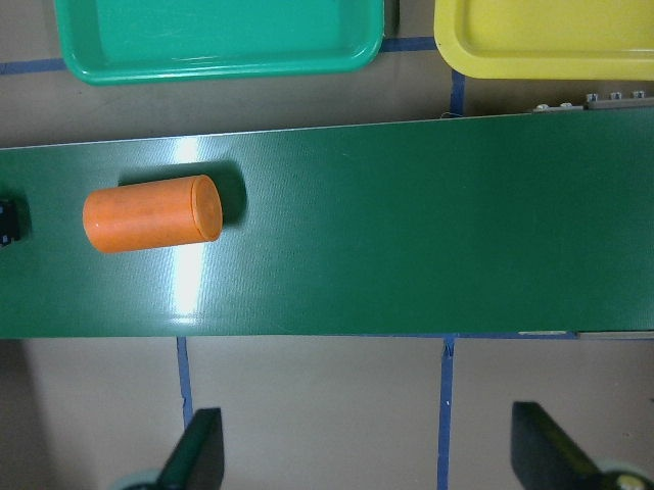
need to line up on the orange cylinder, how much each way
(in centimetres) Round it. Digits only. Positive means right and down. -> (-11, -7)
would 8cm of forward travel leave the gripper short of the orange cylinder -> yep
